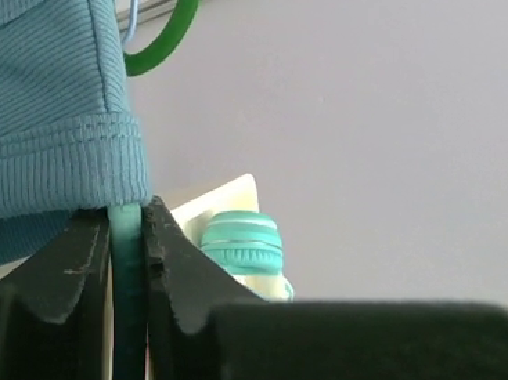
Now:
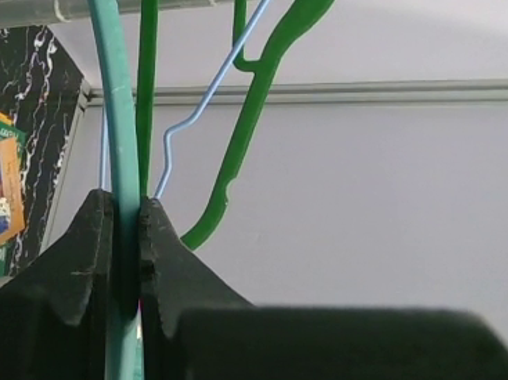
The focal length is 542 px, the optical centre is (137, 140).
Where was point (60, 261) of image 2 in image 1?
on the gripper
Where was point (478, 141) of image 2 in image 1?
out of view
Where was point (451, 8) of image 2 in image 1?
out of view
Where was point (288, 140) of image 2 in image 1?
out of view
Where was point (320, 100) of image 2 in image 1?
out of view
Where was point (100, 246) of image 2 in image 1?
on the gripper
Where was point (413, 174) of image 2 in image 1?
out of view
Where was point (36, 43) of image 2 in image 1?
out of view
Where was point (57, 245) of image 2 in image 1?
on the gripper
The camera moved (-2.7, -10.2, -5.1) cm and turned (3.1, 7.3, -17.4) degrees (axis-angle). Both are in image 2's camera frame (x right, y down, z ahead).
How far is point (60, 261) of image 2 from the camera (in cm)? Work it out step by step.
In image 1: it moves with the camera, so can't triangulate
Estimated depth ~ 9.6 cm
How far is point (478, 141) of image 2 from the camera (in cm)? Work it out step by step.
In image 1: out of view, so can't triangulate
Estimated depth ~ 82.4 cm
